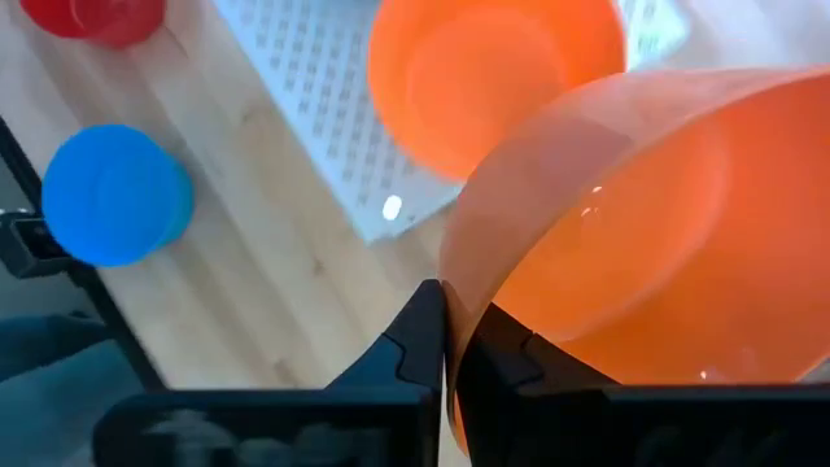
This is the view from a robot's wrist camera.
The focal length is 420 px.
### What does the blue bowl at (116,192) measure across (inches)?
That'd be about 4.6 in.

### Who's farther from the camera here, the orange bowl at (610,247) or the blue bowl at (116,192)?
The blue bowl is deeper.

